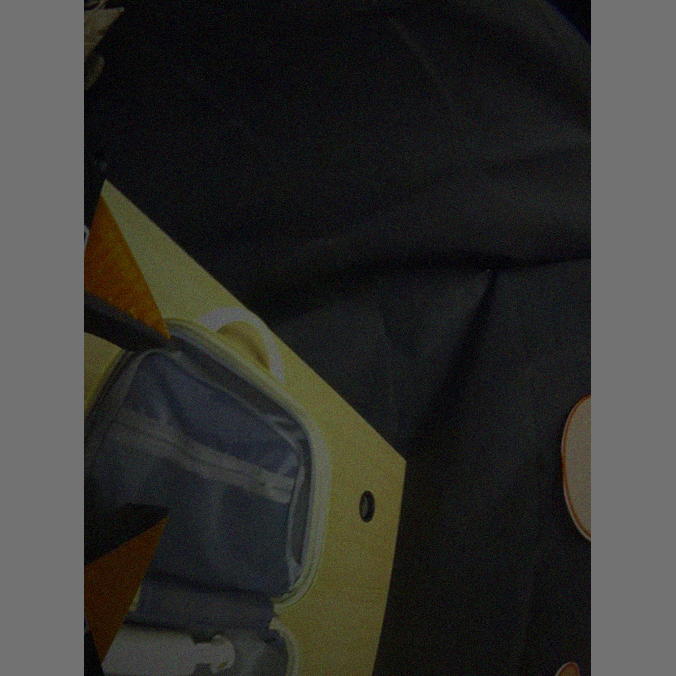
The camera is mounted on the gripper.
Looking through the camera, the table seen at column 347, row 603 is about 46.4 centimeters away.
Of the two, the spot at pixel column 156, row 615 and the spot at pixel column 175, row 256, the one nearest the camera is the spot at pixel column 156, row 615.
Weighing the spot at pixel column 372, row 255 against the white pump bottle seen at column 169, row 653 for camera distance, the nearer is the white pump bottle seen at column 169, row 653.
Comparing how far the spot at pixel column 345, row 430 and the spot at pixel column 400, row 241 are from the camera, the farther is the spot at pixel column 400, row 241.
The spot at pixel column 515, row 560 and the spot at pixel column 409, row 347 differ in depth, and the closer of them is the spot at pixel column 515, row 560.
